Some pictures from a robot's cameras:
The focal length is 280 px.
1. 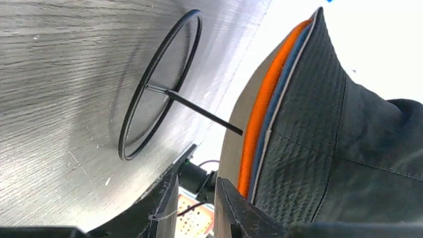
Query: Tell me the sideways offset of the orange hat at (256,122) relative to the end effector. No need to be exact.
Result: Roughly 4 centimeters right.
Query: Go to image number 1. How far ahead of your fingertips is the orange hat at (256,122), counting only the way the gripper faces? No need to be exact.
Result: About 5 centimeters along the axis.
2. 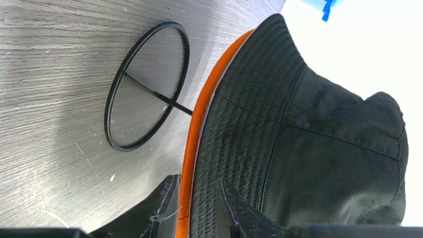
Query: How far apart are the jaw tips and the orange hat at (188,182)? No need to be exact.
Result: Around 6 centimeters, I'd say.
